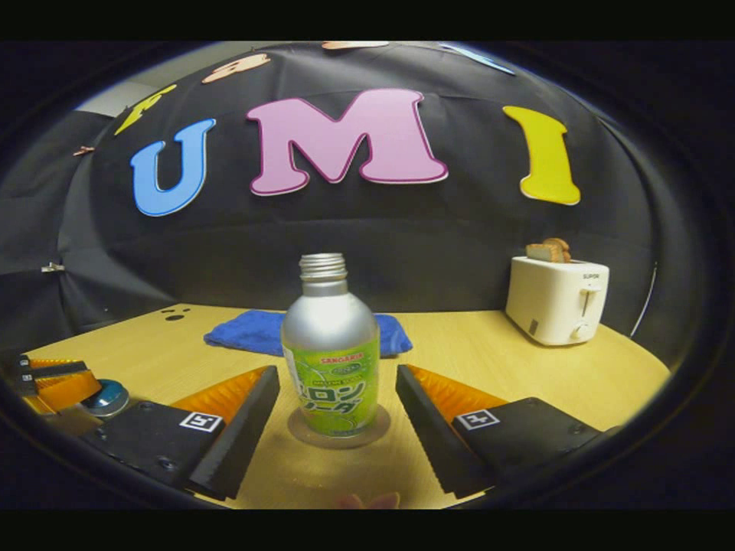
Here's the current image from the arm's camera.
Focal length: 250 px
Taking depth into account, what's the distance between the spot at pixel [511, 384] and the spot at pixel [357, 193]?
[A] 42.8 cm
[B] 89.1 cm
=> [A] 42.8 cm
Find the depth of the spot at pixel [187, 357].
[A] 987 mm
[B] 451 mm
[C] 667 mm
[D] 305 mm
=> [D] 305 mm
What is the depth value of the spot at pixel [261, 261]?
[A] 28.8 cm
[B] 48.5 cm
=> [B] 48.5 cm
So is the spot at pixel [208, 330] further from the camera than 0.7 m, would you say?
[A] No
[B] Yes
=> [A] No
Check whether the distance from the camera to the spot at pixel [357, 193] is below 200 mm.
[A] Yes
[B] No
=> [B] No
